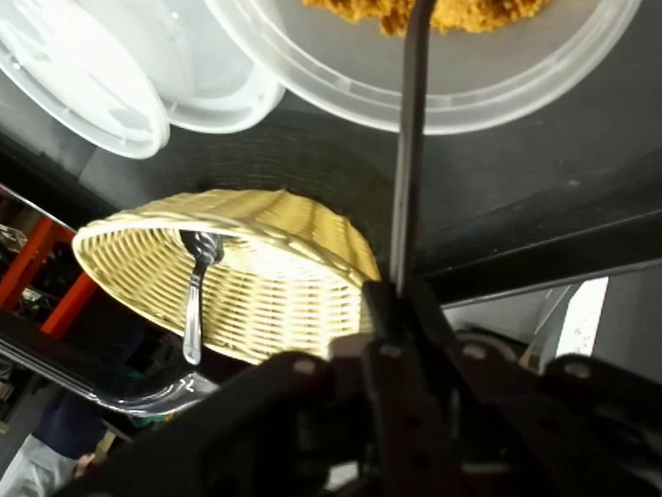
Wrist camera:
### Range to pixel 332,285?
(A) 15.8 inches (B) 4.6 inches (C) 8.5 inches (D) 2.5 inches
A

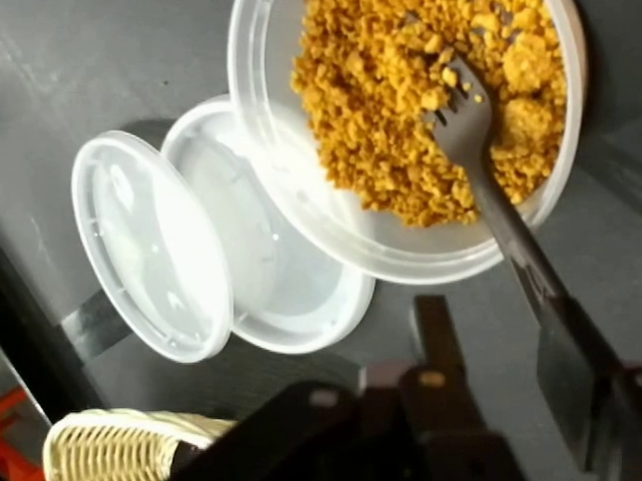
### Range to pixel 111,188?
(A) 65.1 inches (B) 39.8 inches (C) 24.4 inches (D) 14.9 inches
D

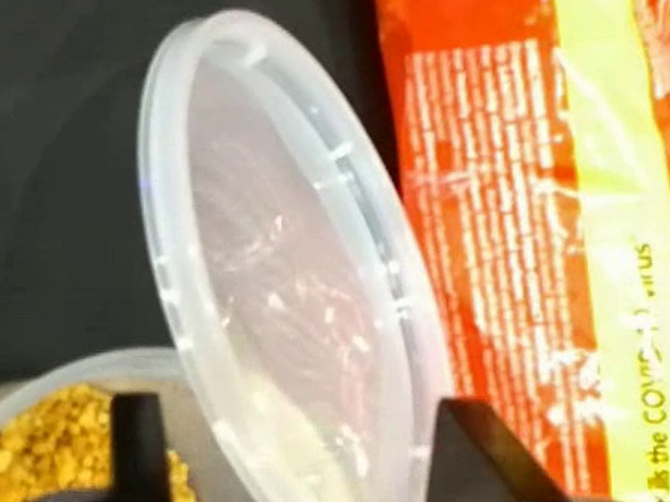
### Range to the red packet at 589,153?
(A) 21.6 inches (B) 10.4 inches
B

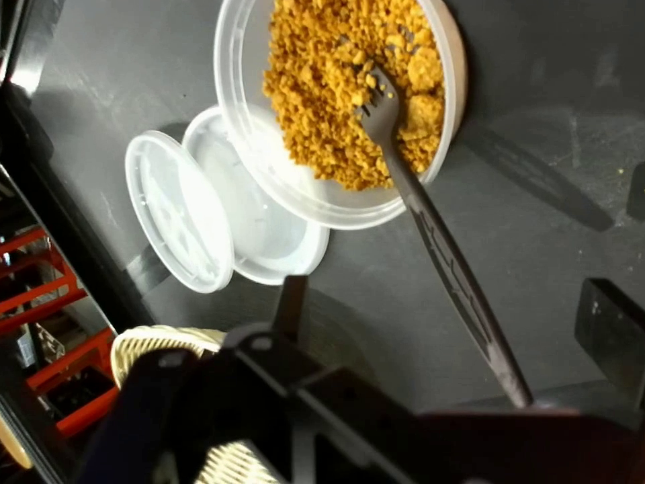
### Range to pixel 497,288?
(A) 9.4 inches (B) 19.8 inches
A

